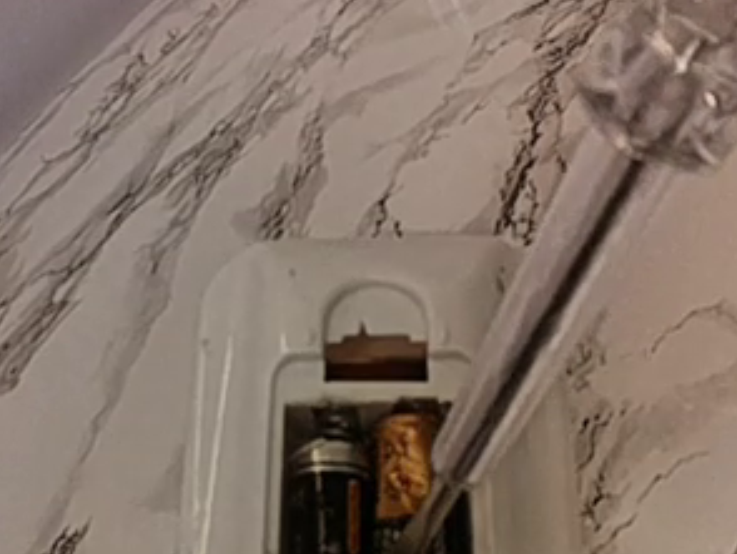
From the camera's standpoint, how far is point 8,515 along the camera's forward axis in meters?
0.28

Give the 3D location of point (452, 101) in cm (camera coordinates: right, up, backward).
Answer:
(3.2, 6.7, -31.8)

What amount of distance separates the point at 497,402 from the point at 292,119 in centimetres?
30.2

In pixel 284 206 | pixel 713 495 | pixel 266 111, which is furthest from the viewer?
pixel 266 111

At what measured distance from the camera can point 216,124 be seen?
39.4 centimetres

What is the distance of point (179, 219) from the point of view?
13.83 inches

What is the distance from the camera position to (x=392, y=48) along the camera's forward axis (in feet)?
1.20

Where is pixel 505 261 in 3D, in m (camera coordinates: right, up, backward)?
(0.018, 0.002, -0.112)

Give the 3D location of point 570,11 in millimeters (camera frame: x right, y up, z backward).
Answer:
(80, 109, -326)

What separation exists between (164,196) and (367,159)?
0.11 m

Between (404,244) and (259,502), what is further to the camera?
(404,244)

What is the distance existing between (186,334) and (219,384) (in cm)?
19.8

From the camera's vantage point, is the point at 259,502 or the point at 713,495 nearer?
the point at 259,502

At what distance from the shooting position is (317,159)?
1.093 feet

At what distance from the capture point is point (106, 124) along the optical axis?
0.46 metres

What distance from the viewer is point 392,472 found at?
9.5cm

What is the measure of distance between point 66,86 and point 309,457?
1.700 feet

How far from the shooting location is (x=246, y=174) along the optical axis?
349 millimetres

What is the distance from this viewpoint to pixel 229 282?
111 millimetres

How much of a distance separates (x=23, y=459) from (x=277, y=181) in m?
0.14

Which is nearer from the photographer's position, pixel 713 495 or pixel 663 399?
pixel 713 495

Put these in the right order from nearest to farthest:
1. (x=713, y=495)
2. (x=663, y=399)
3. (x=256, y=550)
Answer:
1. (x=256, y=550)
2. (x=713, y=495)
3. (x=663, y=399)
